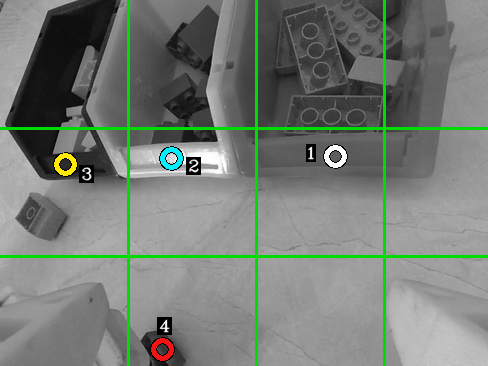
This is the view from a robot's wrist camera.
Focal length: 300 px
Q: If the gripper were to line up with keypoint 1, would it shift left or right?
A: Right
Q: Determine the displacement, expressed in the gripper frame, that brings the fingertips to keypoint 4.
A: 5.7 cm left, 12.6 cm down, 6.9 cm forward
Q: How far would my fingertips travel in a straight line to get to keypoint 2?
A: 16.4 cm
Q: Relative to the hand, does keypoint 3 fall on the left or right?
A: Left
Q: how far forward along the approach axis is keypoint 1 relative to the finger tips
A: 10.6 cm
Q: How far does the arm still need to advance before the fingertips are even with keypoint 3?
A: 21.0 cm
